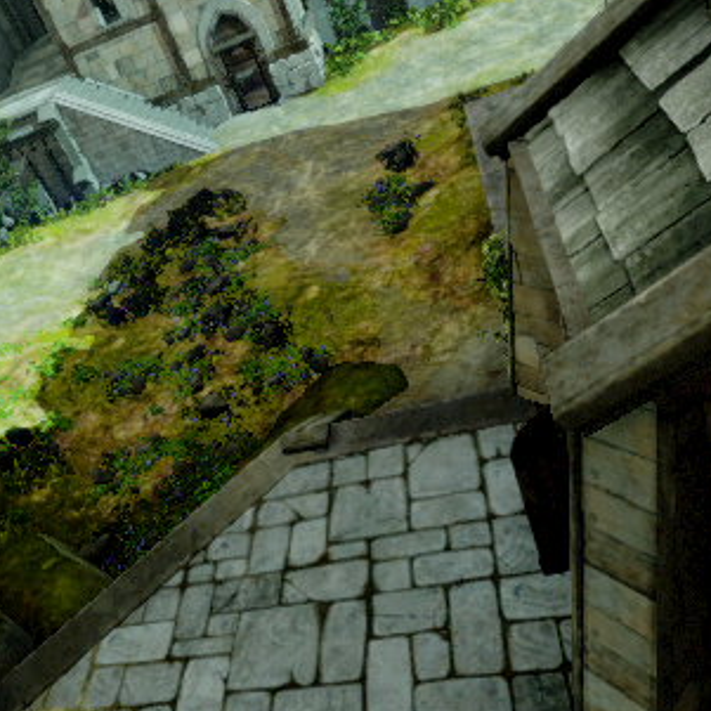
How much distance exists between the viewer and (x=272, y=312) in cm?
1672

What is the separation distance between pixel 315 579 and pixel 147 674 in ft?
7.76

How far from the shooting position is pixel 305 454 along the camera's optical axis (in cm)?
1118

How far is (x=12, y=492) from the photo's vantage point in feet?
45.0

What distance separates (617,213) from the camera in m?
6.00

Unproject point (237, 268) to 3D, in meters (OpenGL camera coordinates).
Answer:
(-3.11, 2.24, -19.14)

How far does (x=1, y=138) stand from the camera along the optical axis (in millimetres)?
26272

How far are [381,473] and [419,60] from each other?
66.1 feet

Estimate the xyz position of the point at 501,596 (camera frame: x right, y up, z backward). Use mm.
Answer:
(1530, -2624, -8514)

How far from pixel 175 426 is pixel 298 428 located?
4.09 m

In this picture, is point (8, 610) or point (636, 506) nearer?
point (636, 506)

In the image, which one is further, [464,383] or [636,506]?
[464,383]

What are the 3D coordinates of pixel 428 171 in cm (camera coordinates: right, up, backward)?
(168, 457, -1924)

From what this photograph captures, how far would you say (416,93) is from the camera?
79.9 ft

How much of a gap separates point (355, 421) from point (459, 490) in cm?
217

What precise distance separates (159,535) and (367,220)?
9.64 m

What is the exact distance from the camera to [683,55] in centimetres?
660

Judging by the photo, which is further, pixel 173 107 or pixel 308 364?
pixel 173 107

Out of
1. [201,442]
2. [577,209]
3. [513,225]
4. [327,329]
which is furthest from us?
[327,329]

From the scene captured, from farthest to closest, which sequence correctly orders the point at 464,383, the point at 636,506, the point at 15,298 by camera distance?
the point at 15,298, the point at 464,383, the point at 636,506

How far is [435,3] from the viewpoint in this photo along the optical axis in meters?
29.3

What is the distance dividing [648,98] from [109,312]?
15156mm

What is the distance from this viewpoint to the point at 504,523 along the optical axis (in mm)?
9253
